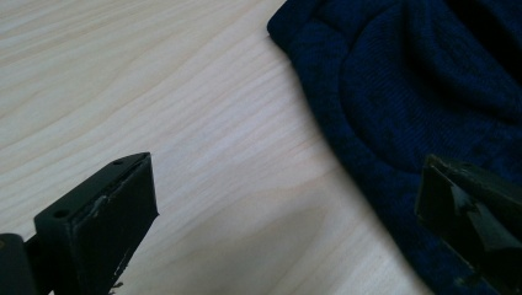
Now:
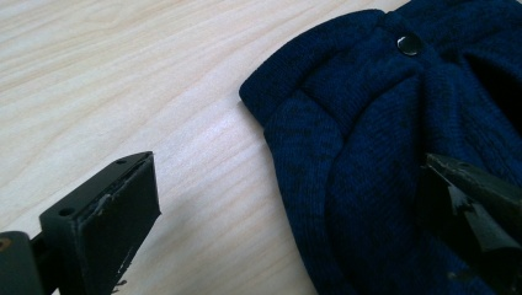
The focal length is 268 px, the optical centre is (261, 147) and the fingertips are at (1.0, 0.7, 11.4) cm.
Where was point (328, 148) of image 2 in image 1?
[338, 51]
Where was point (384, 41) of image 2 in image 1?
out of view
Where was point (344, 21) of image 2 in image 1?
out of view
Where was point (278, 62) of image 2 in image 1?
out of view
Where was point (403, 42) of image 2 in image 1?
out of view
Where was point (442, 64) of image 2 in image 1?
out of view
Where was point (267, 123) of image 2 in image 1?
[291, 43]
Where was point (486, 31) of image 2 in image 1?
out of view
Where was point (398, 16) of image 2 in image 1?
out of view
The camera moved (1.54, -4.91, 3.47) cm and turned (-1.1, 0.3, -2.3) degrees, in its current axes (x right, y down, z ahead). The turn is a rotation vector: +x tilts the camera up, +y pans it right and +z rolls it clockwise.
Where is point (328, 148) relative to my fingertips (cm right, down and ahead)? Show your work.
Same point in image 1: (338, 51)
Lens distortion: small
Corrected for the turn = (338, 51) rotated by (1.1, -0.3, 2.3) degrees = (341, 48)
Parallax in y = 48 - 148 = -100 px
Pixels from centre = 48 - 147 = -99 px
Depth = (focal length * move down - pixels from centre * move ahead) / parallax = (268 * (-4.91) - (-99) * 3.47) / (-100) = (-1315.88 - (-343.53)) / (-100) = -972.35 / (-100) = 9.7 cm
Right of the camera = (x - centre x) * depth / focal length = (328 - 261) * 9.7 / 268 = 2.4 cm
Down from the camera = (y - centre y) * depth / focal length = (148 - 147) * 9.7 / 268 = 0.0 cm
Offset = (right, down, depth) - fingertips = (2.4, 0.0, 9.7) - (1.0, 0.7, 11.4) = (1.4, -0.7, -1.7) cm
If I closed now, would that point be between the fingertips? maybe
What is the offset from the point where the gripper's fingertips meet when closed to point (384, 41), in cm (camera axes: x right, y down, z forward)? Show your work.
Same point in image 1: out of view, so can't triangulate
Depth by eye: about 12.3 cm
Right of the camera = (x - centre x) * depth / focal length = (384 - 261) * 12.3 / 268 = 5.6 cm
Down from the camera = (y - centre y) * depth / focal length = (41 - 147) * 12.3 / 268 = -4.9 cm
Offset = (right, down, depth) - fingertips = (5.6, -4.9, 12.3) - (1.0, 0.7, 11.4) = (4.6, -5.6, 0.9) cm
If I closed now, would that point be between the fingertips? no
